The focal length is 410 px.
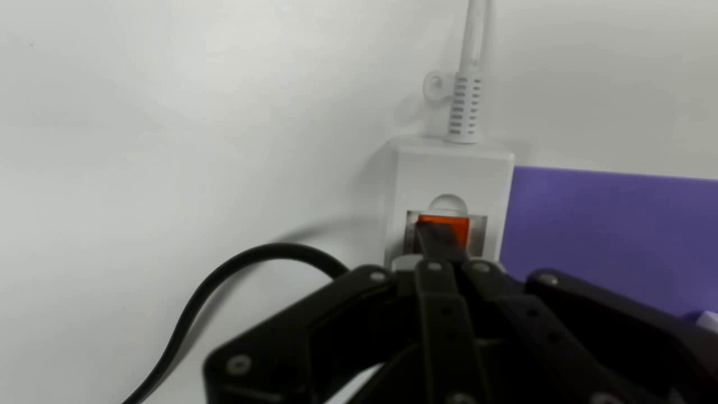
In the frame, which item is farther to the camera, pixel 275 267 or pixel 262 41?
pixel 275 267

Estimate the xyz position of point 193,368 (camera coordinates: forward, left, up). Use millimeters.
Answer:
(235, 96, -94)

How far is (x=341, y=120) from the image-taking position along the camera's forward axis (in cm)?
19.6

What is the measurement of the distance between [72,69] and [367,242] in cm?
16.4

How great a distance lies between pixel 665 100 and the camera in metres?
0.186

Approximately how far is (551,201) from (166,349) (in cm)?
21.8

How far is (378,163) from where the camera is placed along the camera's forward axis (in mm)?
200

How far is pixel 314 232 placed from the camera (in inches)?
8.28

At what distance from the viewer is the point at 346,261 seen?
0.213 meters

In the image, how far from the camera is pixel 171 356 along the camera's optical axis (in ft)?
0.744

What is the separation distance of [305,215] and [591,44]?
15.2 centimetres

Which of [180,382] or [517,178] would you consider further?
[180,382]

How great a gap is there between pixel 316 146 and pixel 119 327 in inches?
6.02

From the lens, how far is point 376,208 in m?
0.206

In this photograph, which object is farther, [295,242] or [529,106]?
[295,242]

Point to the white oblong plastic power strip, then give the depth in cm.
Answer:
[451, 174], 16.1 cm

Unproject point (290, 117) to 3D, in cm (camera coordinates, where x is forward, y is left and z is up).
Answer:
(19.6, 3.4, 4.1)

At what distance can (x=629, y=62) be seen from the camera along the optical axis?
18.3cm
